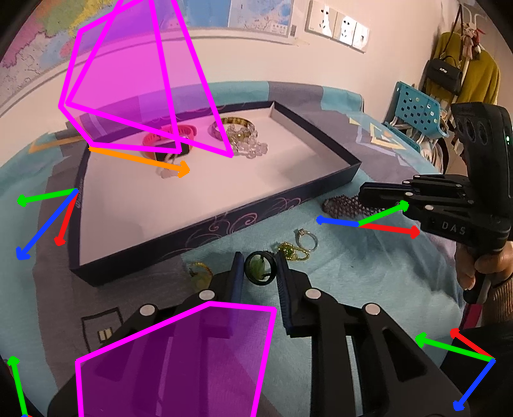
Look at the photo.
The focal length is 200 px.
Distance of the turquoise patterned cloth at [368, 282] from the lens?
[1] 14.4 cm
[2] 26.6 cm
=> [1] 14.4 cm
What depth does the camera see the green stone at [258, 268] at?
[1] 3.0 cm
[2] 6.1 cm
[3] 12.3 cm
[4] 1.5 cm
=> [3] 12.3 cm
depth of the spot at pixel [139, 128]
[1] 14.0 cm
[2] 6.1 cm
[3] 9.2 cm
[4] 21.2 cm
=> [4] 21.2 cm
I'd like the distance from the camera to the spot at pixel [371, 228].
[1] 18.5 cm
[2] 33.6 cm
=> [1] 18.5 cm
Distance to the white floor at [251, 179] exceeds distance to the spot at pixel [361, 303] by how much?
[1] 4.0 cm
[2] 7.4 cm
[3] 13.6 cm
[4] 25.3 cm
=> [2] 7.4 cm
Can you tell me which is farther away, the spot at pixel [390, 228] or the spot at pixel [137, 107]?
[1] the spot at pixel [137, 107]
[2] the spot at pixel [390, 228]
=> [1] the spot at pixel [137, 107]
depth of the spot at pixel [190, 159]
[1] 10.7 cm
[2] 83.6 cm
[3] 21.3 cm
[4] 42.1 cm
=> [3] 21.3 cm
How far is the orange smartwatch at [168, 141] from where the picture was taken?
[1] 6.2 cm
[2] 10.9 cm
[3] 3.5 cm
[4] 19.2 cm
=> [4] 19.2 cm
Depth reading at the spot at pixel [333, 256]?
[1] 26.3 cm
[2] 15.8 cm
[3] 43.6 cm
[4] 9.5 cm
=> [2] 15.8 cm
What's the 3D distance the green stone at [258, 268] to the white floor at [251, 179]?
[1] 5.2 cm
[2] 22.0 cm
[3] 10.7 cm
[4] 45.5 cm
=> [3] 10.7 cm
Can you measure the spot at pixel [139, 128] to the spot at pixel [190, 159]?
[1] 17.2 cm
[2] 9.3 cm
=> [2] 9.3 cm
